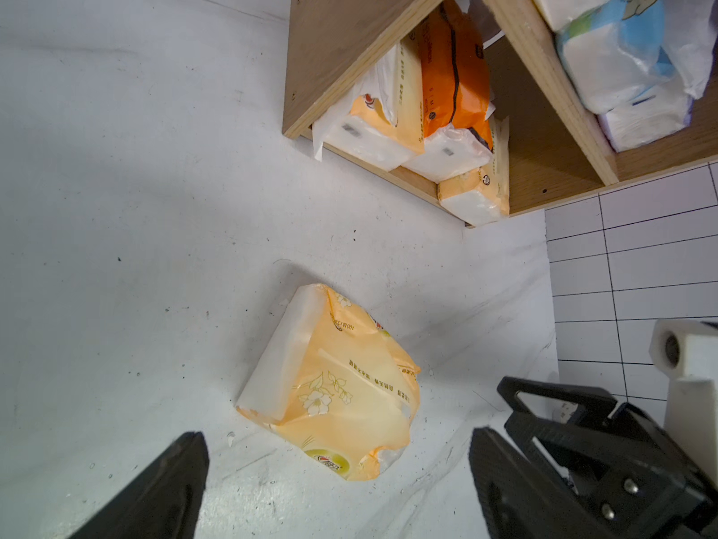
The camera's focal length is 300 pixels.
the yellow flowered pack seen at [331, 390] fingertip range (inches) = 3.4
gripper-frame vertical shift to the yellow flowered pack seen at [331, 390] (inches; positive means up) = -2.1
